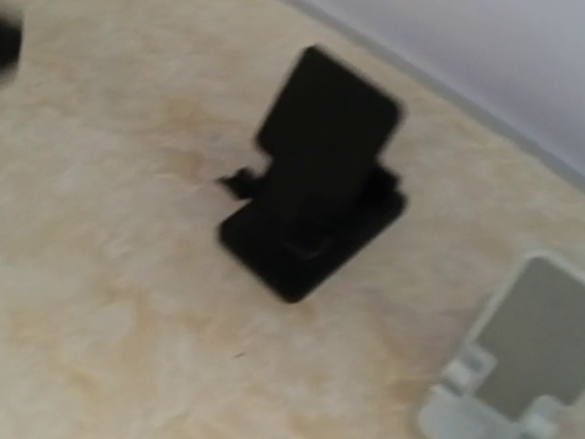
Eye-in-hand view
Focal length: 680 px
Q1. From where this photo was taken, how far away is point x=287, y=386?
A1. 37.1 cm

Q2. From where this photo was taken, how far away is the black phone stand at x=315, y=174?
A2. 36.6 cm

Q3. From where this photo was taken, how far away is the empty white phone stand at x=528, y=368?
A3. 32.7 cm

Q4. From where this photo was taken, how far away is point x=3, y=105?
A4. 47.5 cm

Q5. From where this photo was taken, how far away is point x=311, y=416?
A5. 36.2 cm

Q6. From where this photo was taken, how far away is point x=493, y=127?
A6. 53.1 cm

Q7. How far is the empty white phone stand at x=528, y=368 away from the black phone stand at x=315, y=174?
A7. 14.9 cm

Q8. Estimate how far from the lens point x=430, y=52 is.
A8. 55.7 cm

